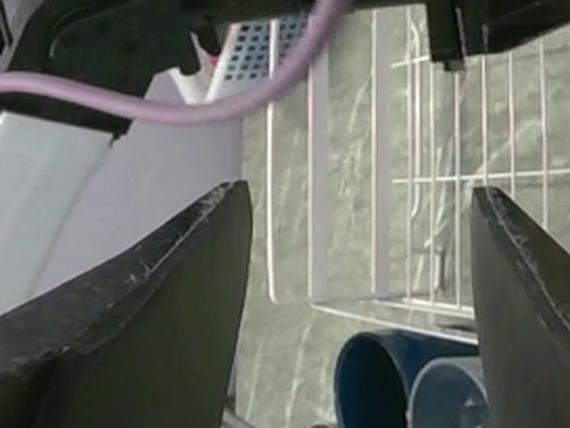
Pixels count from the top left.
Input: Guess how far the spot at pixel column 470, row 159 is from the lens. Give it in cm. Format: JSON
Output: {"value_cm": 58.5}
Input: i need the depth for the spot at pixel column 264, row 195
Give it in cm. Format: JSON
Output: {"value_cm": 88.5}
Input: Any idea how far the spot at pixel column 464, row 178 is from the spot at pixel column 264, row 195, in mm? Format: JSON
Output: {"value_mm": 328}
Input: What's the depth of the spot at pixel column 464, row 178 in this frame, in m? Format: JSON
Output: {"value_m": 0.593}
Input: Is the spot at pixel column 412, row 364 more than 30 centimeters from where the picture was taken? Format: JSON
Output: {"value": true}
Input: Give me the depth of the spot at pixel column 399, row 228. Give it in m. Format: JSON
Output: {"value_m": 0.668}
